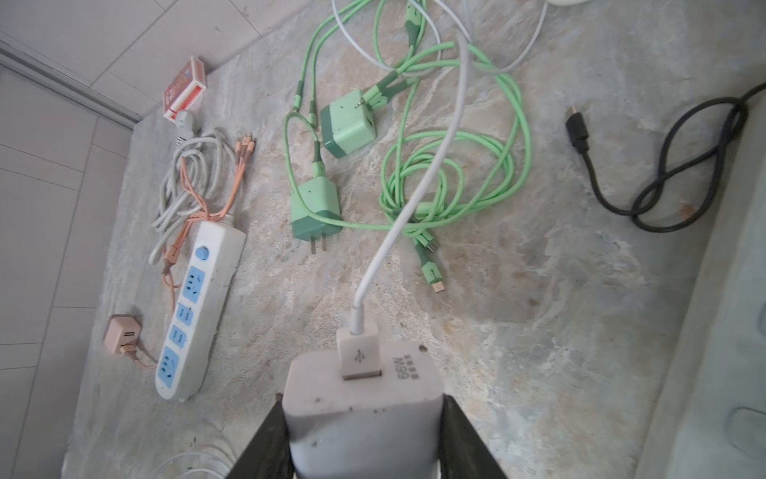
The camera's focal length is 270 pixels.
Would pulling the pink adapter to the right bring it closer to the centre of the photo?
yes
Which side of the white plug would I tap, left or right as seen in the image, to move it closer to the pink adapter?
right
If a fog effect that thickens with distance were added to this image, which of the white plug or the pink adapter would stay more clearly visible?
the white plug
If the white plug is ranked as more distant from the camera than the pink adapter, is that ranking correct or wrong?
wrong
